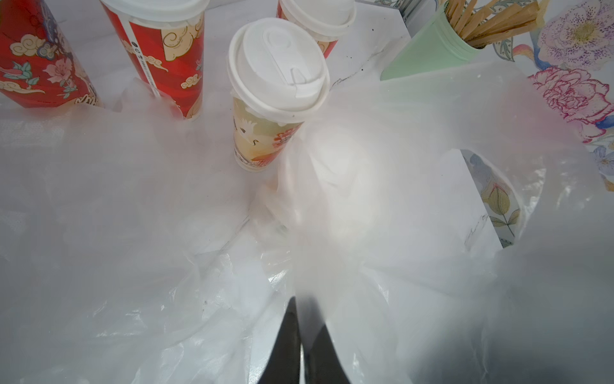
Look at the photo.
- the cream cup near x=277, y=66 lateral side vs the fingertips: left
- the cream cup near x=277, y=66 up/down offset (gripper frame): 0.091 metres up
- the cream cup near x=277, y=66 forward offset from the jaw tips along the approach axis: 0.127 metres
